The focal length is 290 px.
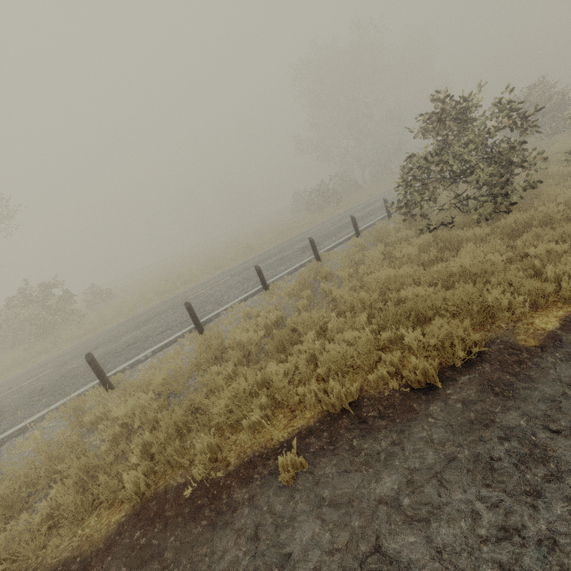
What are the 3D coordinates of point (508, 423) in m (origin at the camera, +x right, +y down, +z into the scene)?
(2.38, 1.47, 3.04)

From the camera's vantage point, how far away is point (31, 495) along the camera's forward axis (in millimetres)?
4438

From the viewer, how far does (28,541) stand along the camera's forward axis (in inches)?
150

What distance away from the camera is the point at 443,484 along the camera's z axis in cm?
275

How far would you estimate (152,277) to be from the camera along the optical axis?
2789 centimetres

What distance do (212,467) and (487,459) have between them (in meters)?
3.26

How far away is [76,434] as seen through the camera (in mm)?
5289

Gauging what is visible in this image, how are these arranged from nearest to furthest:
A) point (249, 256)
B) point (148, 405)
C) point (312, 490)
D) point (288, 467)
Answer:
point (312, 490), point (288, 467), point (148, 405), point (249, 256)

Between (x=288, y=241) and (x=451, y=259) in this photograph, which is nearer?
(x=451, y=259)

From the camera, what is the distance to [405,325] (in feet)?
15.5

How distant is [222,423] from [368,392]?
2.23 m

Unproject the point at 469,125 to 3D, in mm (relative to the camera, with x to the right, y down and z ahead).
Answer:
(4742, -4122, 7348)

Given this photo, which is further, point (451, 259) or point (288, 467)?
point (451, 259)

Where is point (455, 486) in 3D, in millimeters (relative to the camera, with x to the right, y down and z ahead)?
(1605, 1899, 2695)

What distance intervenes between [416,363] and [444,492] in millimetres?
1541

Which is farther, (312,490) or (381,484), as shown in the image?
(312,490)

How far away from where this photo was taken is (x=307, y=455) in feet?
11.7

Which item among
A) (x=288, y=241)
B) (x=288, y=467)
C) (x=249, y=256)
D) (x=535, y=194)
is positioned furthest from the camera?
(x=249, y=256)

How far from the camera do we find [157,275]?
2942cm

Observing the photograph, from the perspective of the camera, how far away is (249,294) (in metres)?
10.0
